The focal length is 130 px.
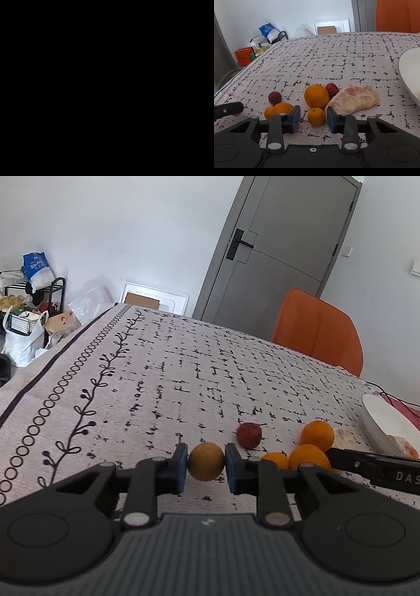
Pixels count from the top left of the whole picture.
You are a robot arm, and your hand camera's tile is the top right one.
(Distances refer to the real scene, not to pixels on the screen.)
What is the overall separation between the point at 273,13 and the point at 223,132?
2.03m

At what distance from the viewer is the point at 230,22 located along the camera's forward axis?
1.92 metres

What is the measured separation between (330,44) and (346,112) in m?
0.27

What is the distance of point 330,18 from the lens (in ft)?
5.03

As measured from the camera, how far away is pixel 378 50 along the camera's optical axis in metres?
0.30

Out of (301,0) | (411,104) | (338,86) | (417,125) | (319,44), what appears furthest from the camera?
(301,0)

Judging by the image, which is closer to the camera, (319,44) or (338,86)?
(338,86)

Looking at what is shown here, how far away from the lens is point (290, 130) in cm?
9.3

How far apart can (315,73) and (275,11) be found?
183.3 centimetres

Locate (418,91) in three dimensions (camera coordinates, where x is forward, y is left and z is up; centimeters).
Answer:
(16.4, -16.7, -1.5)

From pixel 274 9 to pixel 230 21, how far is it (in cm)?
110.4

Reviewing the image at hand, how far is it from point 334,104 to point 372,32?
13.87 inches

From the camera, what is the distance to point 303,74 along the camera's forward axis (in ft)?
0.91

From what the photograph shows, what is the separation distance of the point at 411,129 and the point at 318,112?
0.432 feet

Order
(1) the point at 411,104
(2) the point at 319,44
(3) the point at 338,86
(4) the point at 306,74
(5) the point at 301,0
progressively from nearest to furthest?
(1) the point at 411,104 → (3) the point at 338,86 → (4) the point at 306,74 → (2) the point at 319,44 → (5) the point at 301,0

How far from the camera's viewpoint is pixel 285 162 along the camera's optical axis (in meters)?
0.05

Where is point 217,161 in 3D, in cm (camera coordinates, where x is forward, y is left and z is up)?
(3.6, 4.3, -3.4)

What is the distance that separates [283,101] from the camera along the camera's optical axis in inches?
9.10

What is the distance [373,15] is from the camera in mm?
1326

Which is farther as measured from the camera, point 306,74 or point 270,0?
point 270,0

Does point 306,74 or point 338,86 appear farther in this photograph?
point 306,74

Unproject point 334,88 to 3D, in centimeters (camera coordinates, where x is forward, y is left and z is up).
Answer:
(20.2, -2.7, -0.8)

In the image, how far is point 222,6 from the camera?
1706 millimetres
